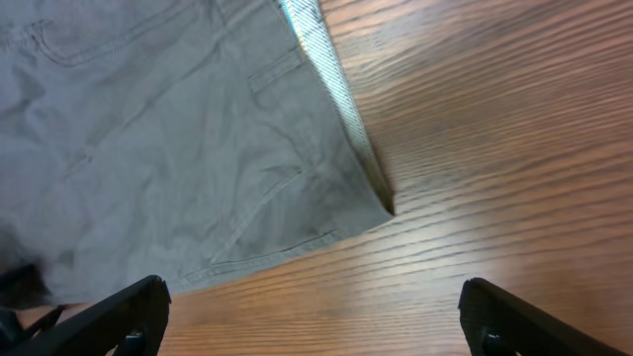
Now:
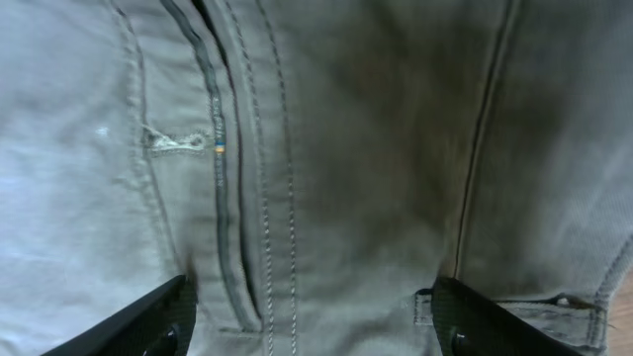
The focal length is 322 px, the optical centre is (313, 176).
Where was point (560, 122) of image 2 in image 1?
out of view
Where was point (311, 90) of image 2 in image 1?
out of view
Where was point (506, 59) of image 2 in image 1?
out of view
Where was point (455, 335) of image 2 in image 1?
on the gripper
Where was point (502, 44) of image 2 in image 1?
out of view
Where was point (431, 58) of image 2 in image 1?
out of view
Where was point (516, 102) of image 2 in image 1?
out of view
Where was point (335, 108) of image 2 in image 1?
out of view
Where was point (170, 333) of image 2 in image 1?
on the gripper
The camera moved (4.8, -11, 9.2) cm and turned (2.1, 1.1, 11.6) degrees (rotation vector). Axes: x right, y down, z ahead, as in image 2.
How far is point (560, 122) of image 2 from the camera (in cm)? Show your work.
Match in image 1: out of view, so can't triangulate
Depth ≈ 8.6 cm
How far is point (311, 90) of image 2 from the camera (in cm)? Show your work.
Match in image 1: out of view, so can't triangulate
Depth ≈ 8.2 cm
